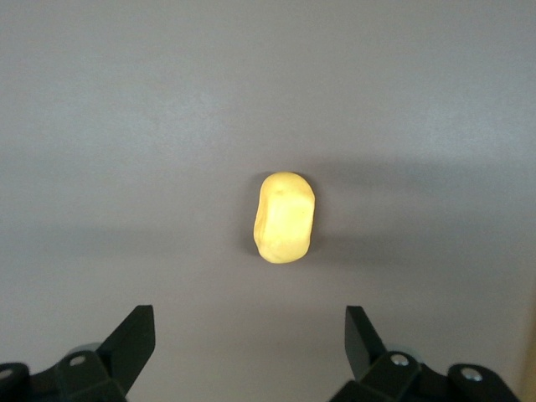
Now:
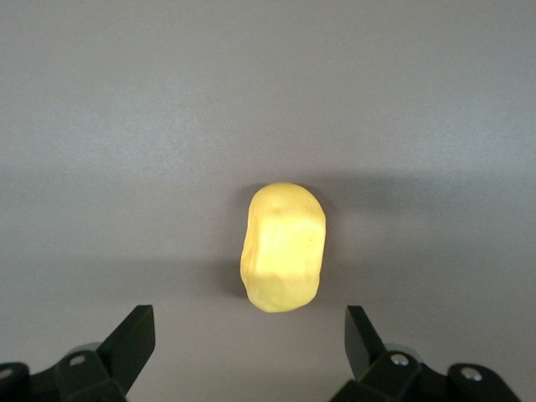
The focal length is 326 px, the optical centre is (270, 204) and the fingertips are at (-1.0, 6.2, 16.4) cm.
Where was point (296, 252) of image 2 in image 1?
[294, 220]
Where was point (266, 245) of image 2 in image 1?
[272, 216]
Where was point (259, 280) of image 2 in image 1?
[267, 240]
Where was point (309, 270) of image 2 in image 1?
[303, 233]
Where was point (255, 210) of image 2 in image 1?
[264, 191]
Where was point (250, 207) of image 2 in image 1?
[261, 189]
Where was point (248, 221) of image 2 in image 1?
[259, 199]
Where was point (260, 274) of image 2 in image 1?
[268, 236]
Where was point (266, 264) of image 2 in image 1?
[272, 229]
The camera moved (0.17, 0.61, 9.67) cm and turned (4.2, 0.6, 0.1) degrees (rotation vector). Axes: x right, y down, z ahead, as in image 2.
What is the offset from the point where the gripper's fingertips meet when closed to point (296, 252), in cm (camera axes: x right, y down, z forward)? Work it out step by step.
Same point in image 1: (294, 220)
Lens distortion: small
Corrected for the turn = (294, 220) rotated by (-4.2, -0.6, -0.1) degrees = (291, 244)
Parallax in y = 244 − 252 = -8 px, too small to triangulate
Depth by eye ≈ 20.8 cm
Right of the camera = (x − centre x) × depth ÷ focal length = (296 − 270) × 20.8 ÷ 326 = 1.7 cm
Down from the camera = (y − centre y) × depth ÷ focal length = (252 − 204) × 20.8 ÷ 326 = 3.1 cm
From the fingertips = (right, down, depth) − fingertips = (1.7, 3.1, 20.8) − (-1.0, 6.2, 16.4) = (2.7, -3.1, 4.4) cm
Is that point where the fingertips would close? no
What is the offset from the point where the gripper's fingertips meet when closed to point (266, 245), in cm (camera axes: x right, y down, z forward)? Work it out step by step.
Same point in image 1: (272, 216)
Lens distortion: small
Corrected for the turn = (272, 216) rotated by (-4.2, -0.6, -0.1) degrees = (269, 240)
Parallax in y = 240 − 245 = -5 px, too small to triangulate
Depth by eye ≈ 20.7 cm
Right of the camera = (x − centre x) × depth ÷ focal length = (266 − 270) × 20.7 ÷ 326 = -0.3 cm
Down from the camera = (y − centre y) × depth ÷ focal length = (245 − 204) × 20.7 ÷ 326 = 2.6 cm
From the fingertips = (right, down, depth) − fingertips = (-0.3, 2.6, 20.7) − (-1.0, 6.2, 16.4) = (0.7, -3.6, 4.3) cm
Is that point where the fingertips would close? no
